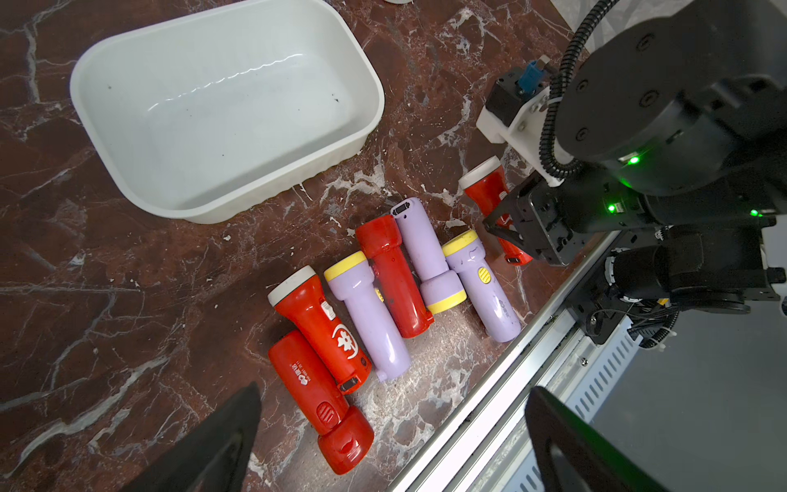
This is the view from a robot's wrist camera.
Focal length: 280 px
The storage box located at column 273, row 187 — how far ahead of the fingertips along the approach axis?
7.8in
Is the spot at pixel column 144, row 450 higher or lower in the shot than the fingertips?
Lower
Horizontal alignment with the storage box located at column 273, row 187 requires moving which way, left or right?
Left
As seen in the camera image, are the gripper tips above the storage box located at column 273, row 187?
No
